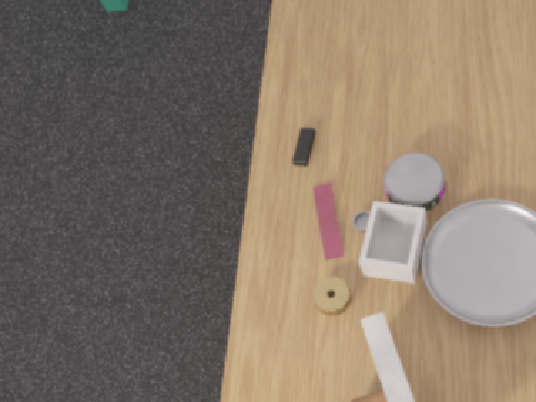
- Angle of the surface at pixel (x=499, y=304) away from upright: 90°
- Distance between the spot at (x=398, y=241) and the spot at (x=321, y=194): 5.5 inches
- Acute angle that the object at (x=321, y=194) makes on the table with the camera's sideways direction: 84°
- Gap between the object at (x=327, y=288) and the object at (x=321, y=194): 1.3 inches
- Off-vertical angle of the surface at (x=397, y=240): 90°
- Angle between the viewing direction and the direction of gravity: 33°
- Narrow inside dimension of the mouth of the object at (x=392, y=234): 2.2 inches
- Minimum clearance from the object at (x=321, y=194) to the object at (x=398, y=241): 1.3 inches
